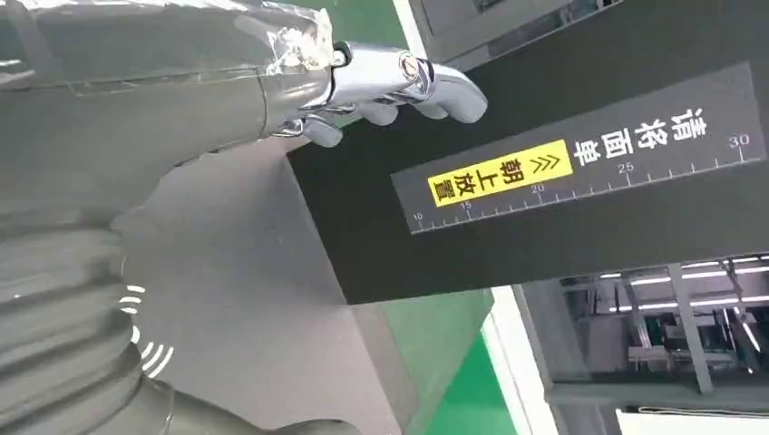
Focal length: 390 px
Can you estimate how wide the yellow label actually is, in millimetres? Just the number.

21

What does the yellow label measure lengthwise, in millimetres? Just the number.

93

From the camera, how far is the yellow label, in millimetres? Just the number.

240

